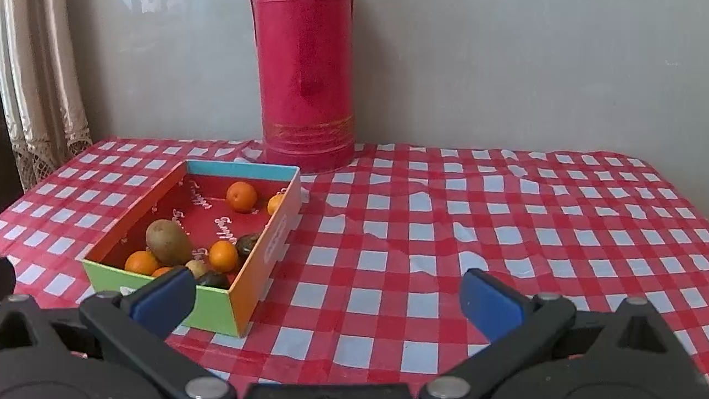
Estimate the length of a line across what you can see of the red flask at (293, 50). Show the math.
Actual span ~ 13.8 cm
Opposite edges: (257, 51), (351, 50)
Apparent span = sqrt((351 - 257)**2 + (51 - 50)**2) = 94 px
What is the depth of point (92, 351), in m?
0.07
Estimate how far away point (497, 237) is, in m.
0.46
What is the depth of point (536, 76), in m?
0.64
